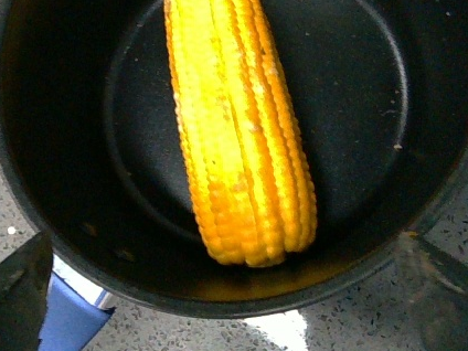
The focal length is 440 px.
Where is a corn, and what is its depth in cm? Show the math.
Pixel: (253, 198)
Edge pixels: (176, 110), (285, 82)
Span in pixels = √((285 − 176)² + (110 − 82)²) = 113 px
Physical span ≈ 4.8 cm
Distance from the camera = focal length × physical span / span in pixels = 440 × 4.8 / 113 = 18.7 cm
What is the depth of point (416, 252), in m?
0.091
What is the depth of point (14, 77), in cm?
17.9
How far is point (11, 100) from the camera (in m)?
0.175
